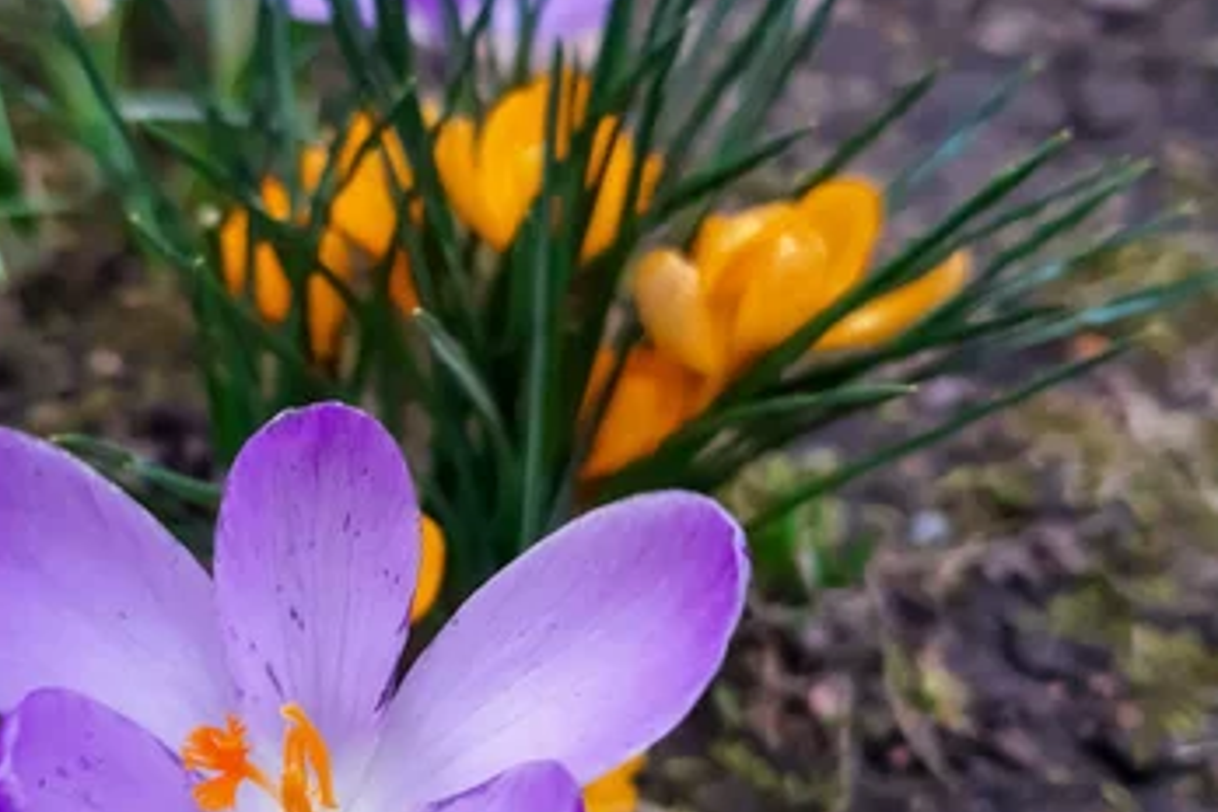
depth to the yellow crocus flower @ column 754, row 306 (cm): 28
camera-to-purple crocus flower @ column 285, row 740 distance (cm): 25
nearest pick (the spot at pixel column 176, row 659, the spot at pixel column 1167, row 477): spot at pixel column 176, row 659
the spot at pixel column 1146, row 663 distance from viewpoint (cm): 37
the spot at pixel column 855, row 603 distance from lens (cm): 38
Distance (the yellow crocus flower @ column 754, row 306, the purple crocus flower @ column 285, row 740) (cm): 7
